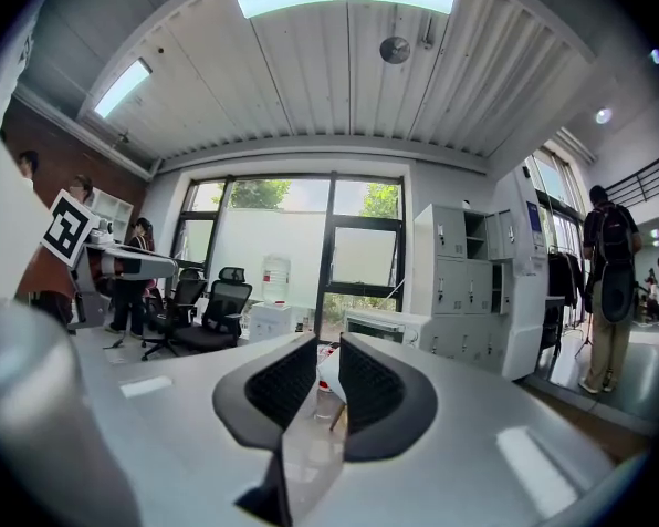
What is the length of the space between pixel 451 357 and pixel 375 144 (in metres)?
2.225

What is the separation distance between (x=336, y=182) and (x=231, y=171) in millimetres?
1591

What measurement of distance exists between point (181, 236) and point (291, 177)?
213.6 centimetres

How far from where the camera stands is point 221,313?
159.5 cm

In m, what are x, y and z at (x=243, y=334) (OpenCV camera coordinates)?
(-0.939, 0.797, 1.667)

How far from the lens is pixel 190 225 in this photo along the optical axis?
2.276m

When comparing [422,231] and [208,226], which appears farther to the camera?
[208,226]

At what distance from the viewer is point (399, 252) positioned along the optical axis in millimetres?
1838

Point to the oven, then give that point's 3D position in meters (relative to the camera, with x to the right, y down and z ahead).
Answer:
(387, 326), at (0.256, 0.278, 0.702)

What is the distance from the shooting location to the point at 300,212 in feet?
6.821

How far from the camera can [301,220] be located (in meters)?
2.064

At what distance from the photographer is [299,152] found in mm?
1826

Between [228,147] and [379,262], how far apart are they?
2613 mm

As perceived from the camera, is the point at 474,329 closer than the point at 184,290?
Yes

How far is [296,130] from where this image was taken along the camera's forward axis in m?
1.662

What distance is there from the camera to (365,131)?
1.601m

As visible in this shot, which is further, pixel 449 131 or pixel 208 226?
pixel 208 226

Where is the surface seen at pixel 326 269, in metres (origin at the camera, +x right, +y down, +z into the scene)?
(-0.032, 0.069, 1.887)
